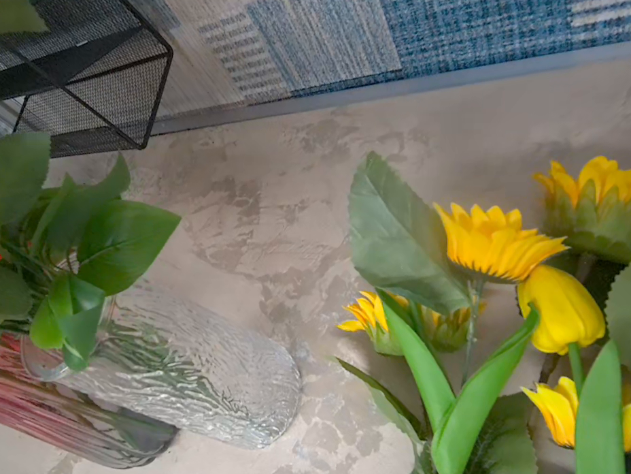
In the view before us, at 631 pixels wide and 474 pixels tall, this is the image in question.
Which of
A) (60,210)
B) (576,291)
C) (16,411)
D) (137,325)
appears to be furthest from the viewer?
(16,411)

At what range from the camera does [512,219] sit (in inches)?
10.66

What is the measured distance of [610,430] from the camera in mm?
237

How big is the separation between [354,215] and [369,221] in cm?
1.0

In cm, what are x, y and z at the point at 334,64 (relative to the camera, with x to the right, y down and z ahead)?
(1.6, -16.9, 49.9)

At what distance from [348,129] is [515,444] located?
299 millimetres

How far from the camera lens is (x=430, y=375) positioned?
279mm

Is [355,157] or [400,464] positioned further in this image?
[355,157]

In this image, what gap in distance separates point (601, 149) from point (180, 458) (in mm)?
402

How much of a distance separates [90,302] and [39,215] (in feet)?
0.168

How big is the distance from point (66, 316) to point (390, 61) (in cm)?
39.1

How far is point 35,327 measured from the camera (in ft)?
0.642

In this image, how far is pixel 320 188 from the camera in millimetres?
452

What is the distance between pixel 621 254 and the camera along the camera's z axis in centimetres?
28.5

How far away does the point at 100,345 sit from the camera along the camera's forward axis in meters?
0.218

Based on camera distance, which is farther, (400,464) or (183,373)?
(400,464)

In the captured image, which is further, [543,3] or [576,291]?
[543,3]

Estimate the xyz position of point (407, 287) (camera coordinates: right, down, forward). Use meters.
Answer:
(0.053, 0.028, 0.282)

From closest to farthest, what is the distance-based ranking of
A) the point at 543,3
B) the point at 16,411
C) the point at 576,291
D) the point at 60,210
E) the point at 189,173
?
the point at 60,210, the point at 576,291, the point at 16,411, the point at 543,3, the point at 189,173

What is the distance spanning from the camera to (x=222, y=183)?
0.519 meters

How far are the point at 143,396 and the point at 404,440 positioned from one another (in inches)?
7.10

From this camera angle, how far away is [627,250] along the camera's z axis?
0.924 ft

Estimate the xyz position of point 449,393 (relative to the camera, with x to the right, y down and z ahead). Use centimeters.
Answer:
(7.6, 8.6, 27.8)
